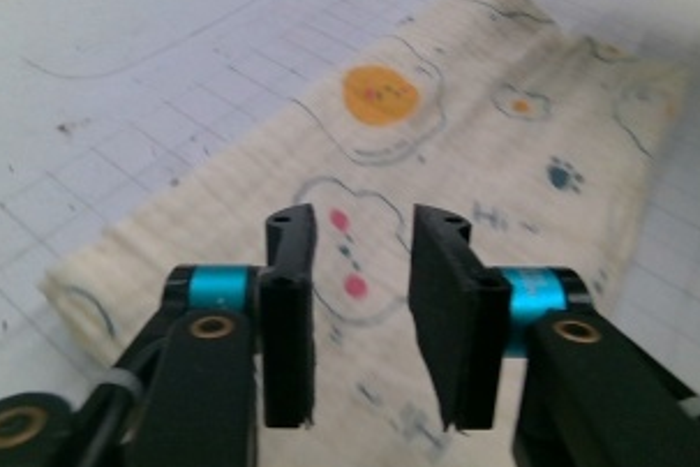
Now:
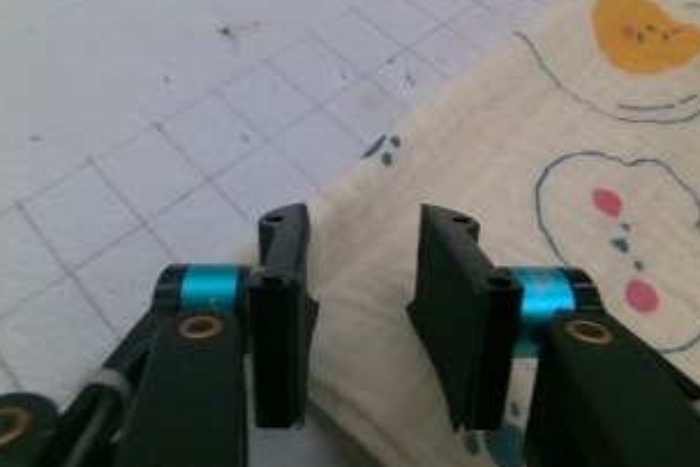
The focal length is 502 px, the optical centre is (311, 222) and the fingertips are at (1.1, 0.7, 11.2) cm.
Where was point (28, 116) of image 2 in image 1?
out of view
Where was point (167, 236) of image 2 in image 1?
[4, 285]
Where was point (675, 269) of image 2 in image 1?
[381, 268]
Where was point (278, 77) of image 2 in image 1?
[101, 159]
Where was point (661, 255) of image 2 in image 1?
[373, 258]
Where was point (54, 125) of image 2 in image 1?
out of view
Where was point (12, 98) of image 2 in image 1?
out of view
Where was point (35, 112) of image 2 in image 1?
out of view
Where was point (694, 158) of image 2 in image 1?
[401, 188]
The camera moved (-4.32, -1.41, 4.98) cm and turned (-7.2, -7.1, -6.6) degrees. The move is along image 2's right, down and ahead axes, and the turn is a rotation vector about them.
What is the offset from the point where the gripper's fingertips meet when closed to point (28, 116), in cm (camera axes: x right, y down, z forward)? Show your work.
Match in image 1: out of view, so can't triangulate
Estimated depth ≈ 13.5 cm
Right of the camera = (x − centre x) × depth ÷ focal length = (28 − 311) × 13.5 ÷ 502 = -7.6 cm
Down from the camera = (y − centre y) × depth ÷ focal length = (116 − 222) × 13.5 ÷ 502 = -2.9 cm
Offset = (right, down, depth) − fingertips = (-7.6, -2.9, 13.5) − (1.1, 0.7, 11.2) = (-8.7, -3.6, 2.3) cm
Would the fingertips close on that exact spot? no
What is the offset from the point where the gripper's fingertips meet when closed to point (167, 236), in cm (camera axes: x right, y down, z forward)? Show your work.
Match in image 1: (4, 285)
Lens distortion: small
Without the rotation = (4, 285) rotated by (7.2, 7.1, 6.6) degrees = (83, 190)
Disparity in x = 83 − 167 = -84 px
Pixels from centre = 83 − 311 = -228 px
Depth = (focal length × move right − pixels from centre × move ahead) ÷ disparity = (502 × (-4.32) − (-228) × 4.98) ÷ (-84) = (-2168.64 − (-1135.44)) ÷ (-84) = -1033.2 ÷ (-84) = 12.3 cm
Right of the camera = (x − centre x) × depth ÷ focal length = (167 − 311) × 12.3 ÷ 502 = -3.5 cm
Down from the camera = (y − centre y) × depth ÷ focal length = (236 − 222) × 12.3 ÷ 502 = 0.3 cm
Offset = (right, down, depth) − fingertips = (-3.5, 0.3, 12.3) − (1.1, 0.7, 11.2) = (-4.6, -0.4, 1.1) cm
Would the fingertips close on that exact spot? maybe
